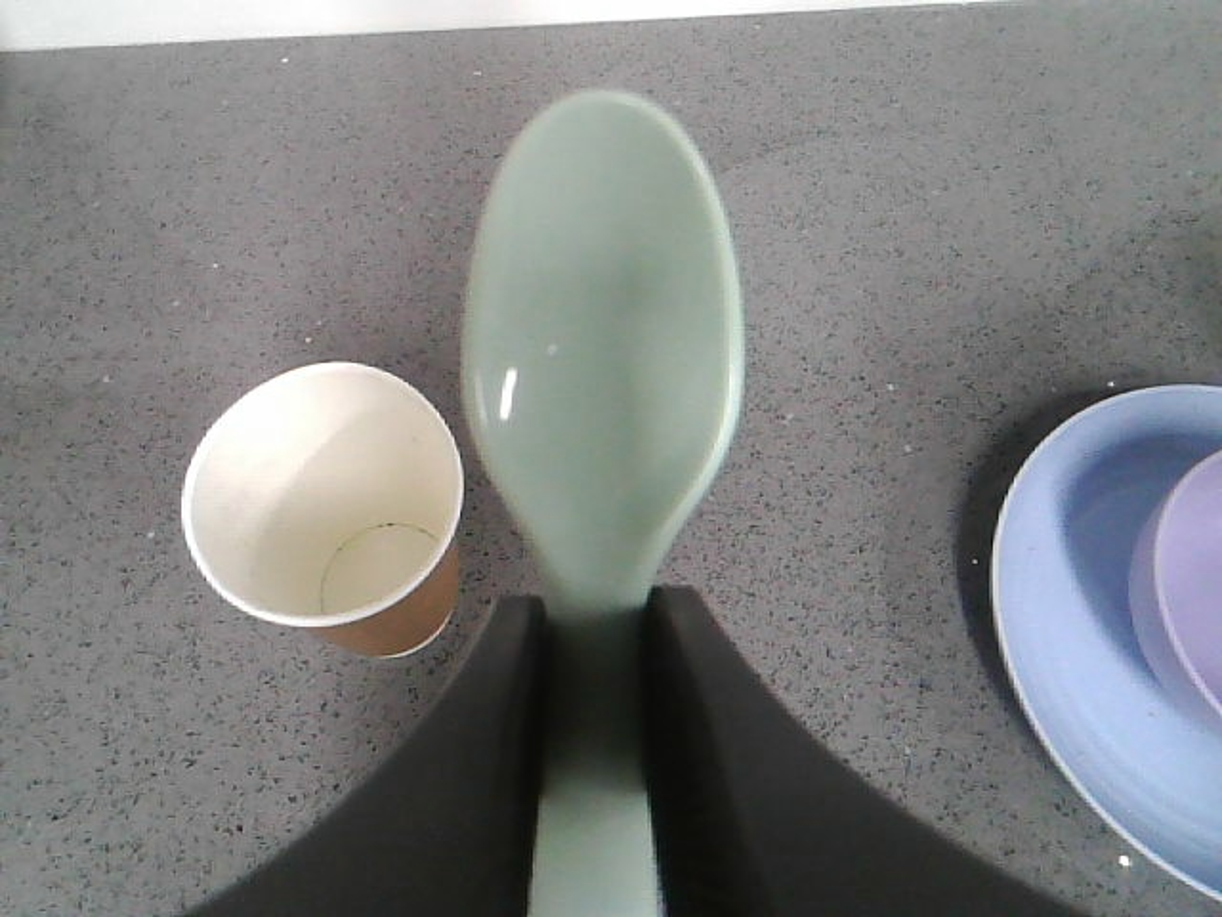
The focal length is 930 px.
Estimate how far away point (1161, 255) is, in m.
0.508
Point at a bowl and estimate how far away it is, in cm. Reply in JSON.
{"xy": [1194, 595], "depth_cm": 41.4}
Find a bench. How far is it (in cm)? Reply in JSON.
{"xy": [174, 230], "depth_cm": 50.0}
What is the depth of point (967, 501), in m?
0.440
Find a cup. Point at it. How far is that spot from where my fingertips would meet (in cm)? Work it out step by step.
Where the fingertips would meet: pixel (591, 650), depth ≈ 12.0 cm
Cup: pixel (327, 501), depth ≈ 38.9 cm
Forward = object depth - fingertip depth = 38.9 - 12.0 = 26.9 cm
Right of the fingertips ≈ -10.9 cm
Down from the fingertips ≈ 0.5 cm
Straight-line distance = √(forward² + right² + down²) = √(26.9² + (-10.9)² + 0.5²) = 29.0 cm
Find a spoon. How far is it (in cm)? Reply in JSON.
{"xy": [602, 402], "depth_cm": 12.1}
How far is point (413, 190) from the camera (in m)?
0.515
